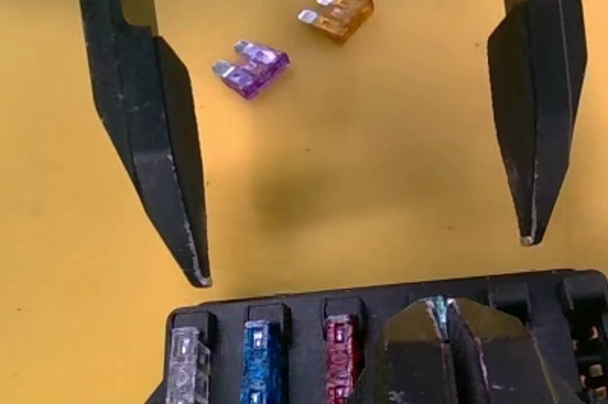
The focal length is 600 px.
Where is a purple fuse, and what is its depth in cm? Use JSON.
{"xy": [259, 64], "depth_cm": 17.8}
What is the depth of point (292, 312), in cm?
12.3
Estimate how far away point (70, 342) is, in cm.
14.4
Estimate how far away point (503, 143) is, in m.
0.136
